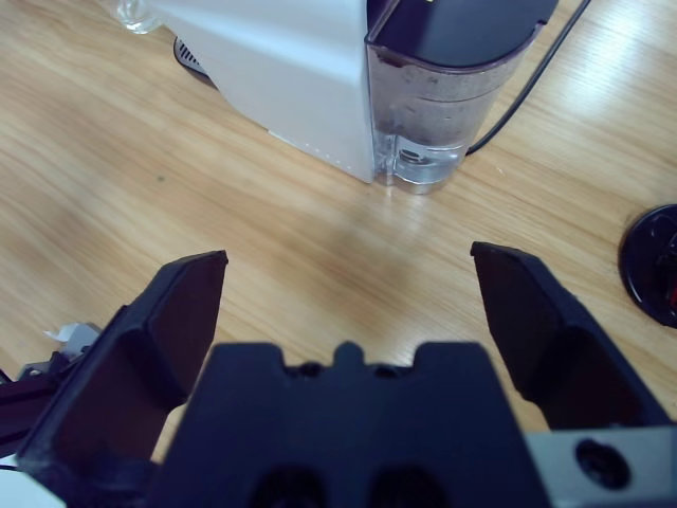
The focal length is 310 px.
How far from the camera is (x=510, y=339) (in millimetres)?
93

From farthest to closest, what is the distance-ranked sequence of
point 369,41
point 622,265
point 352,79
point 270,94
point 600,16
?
point 600,16 → point 622,265 → point 270,94 → point 352,79 → point 369,41

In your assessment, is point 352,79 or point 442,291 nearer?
point 352,79

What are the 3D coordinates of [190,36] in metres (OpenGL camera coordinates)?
(-0.120, 0.177, -0.237)

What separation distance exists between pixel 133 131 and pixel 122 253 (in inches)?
5.58

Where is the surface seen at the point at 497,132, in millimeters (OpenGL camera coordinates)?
(147, 133, -306)

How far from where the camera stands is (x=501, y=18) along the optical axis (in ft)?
0.47

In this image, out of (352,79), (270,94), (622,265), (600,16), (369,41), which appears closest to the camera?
(369,41)

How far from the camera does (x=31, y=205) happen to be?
36.1cm

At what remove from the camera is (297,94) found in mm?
224

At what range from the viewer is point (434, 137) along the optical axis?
0.671 feet

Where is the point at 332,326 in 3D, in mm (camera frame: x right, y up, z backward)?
(-14, -55, -298)

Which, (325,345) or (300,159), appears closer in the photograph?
(325,345)

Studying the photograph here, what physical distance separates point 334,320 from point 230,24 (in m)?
0.23

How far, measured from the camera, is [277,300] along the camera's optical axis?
30.9 centimetres

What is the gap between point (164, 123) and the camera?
353 millimetres

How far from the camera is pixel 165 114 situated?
13.95 inches

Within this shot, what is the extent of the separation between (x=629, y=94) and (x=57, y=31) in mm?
685

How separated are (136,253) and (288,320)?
18.2cm

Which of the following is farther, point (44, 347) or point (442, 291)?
point (44, 347)

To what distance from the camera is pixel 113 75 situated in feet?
1.22

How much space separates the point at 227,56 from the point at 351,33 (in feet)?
0.43

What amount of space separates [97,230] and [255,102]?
9.03 inches
